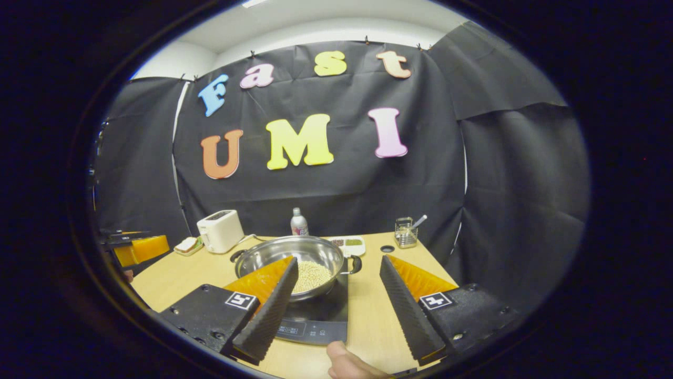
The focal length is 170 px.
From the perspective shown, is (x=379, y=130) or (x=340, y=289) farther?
(x=379, y=130)

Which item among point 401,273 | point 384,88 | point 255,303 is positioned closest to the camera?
point 255,303

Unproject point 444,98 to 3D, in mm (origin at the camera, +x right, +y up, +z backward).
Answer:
(615, 625, -683)

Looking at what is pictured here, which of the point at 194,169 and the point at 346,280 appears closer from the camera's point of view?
the point at 346,280

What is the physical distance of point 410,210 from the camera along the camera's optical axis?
2.702 feet

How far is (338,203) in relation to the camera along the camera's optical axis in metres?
0.856

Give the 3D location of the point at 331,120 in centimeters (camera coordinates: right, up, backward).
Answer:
(-3.4, 42.6, -80.2)

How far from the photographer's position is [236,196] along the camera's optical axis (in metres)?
0.854

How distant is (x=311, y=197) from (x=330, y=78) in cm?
77.9

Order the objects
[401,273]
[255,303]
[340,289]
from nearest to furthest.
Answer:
[255,303]
[401,273]
[340,289]

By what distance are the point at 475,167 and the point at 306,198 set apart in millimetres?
908

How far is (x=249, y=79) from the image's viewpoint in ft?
2.475

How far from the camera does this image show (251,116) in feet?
2.642

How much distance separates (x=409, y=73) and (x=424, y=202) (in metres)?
0.867

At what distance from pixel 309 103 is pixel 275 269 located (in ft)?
3.050

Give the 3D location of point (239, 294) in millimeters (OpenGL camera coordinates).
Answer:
(-56, -65, -66)

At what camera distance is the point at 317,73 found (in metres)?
0.764

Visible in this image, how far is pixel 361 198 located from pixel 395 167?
242 mm

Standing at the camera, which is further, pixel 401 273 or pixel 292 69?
pixel 292 69

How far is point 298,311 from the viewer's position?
10.57 inches

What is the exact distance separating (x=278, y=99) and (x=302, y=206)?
0.718 metres

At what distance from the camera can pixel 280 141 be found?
834 millimetres

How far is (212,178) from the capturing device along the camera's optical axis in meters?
0.812
